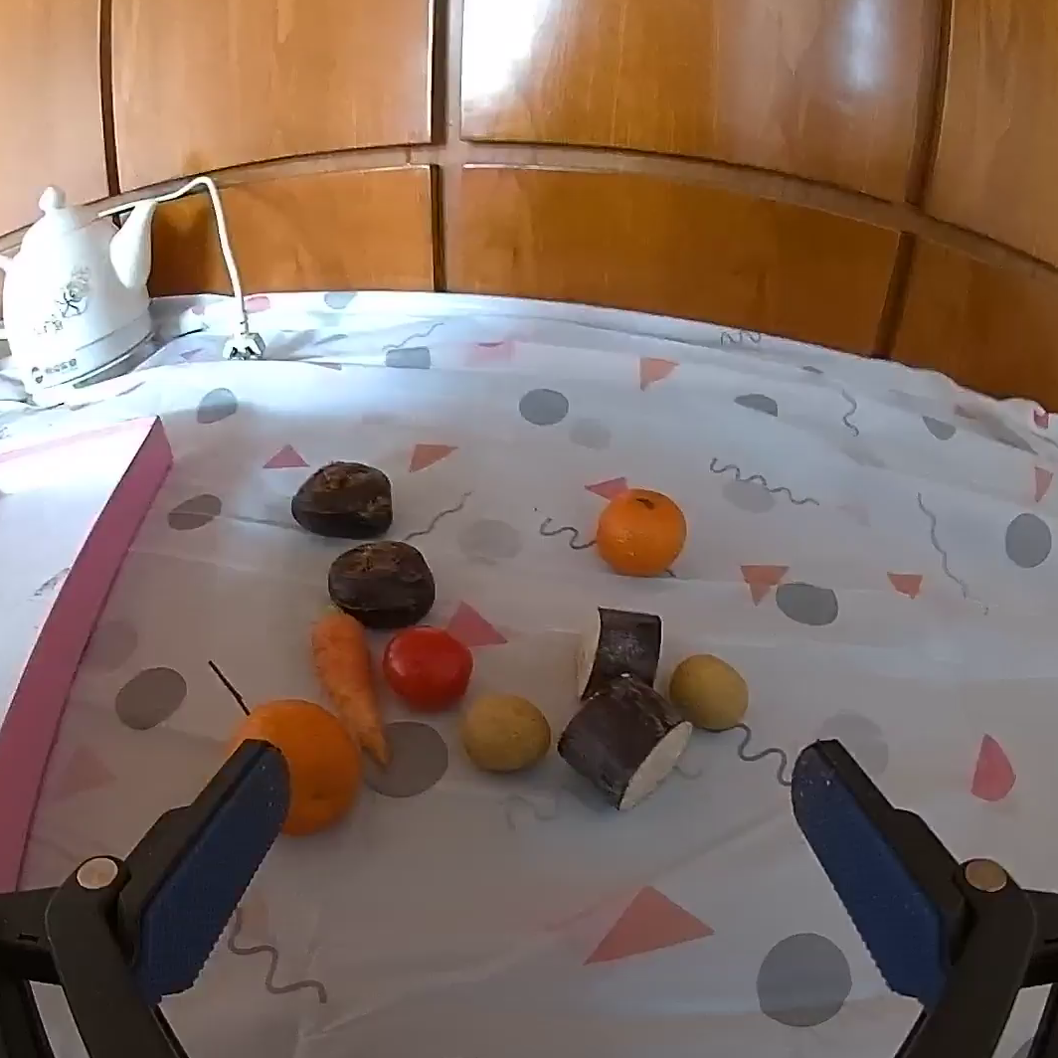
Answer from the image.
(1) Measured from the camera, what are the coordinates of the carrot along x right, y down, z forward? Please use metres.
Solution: (-0.068, 0.033, 0.200)
